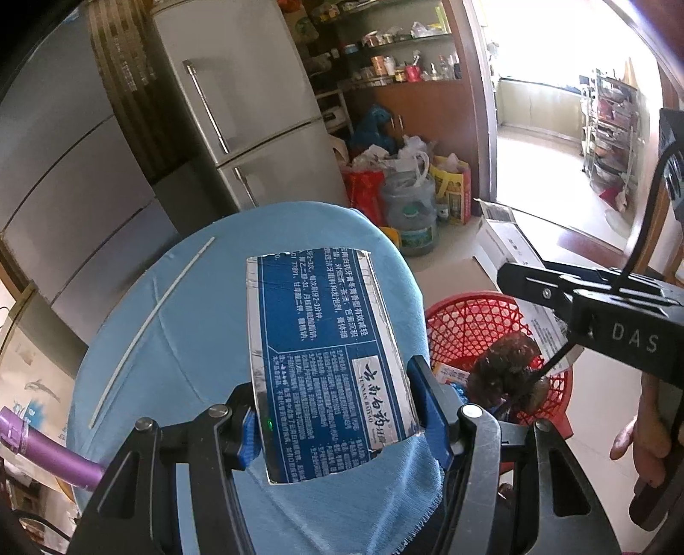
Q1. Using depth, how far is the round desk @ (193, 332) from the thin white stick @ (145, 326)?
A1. 17.9 cm

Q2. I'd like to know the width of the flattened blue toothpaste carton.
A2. 5.3 cm

